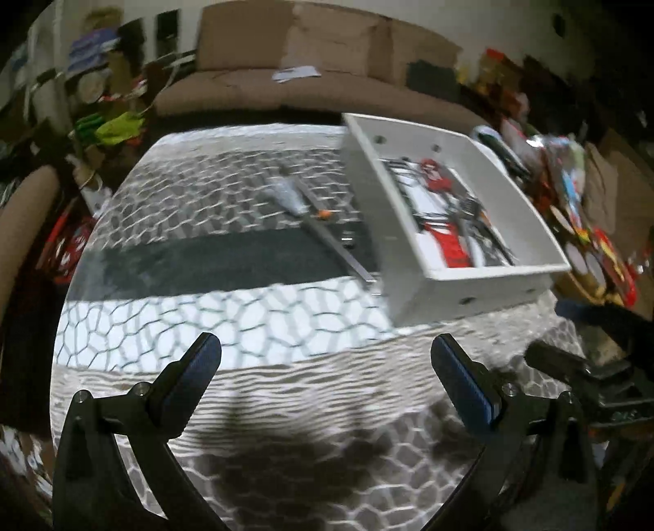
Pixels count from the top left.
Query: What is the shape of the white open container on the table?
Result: Rectangular
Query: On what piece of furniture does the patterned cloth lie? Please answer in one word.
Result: Table
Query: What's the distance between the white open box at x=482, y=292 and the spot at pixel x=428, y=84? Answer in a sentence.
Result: Taking depth into account, the white open box at x=482, y=292 and the spot at pixel x=428, y=84 are 155.8 cm apart.
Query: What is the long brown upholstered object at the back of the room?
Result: A sofa
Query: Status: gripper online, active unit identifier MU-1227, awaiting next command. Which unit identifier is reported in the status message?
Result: MU-1227
